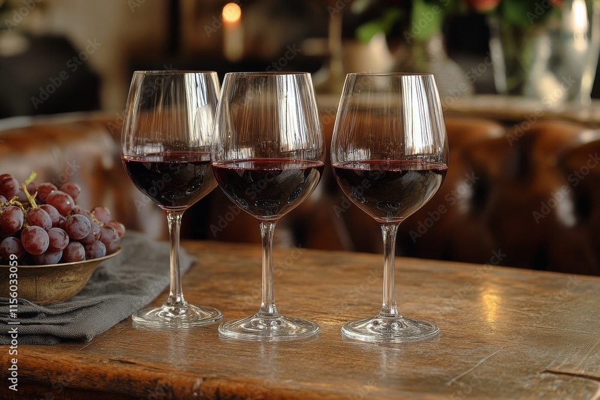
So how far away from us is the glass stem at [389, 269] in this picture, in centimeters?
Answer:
91 cm
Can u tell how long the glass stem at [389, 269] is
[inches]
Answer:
3 in
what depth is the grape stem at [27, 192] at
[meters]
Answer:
0.94 m
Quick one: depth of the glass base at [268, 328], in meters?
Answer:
0.90 m
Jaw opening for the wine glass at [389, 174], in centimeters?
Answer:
9 cm
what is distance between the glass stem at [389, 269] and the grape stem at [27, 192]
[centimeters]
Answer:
31 cm
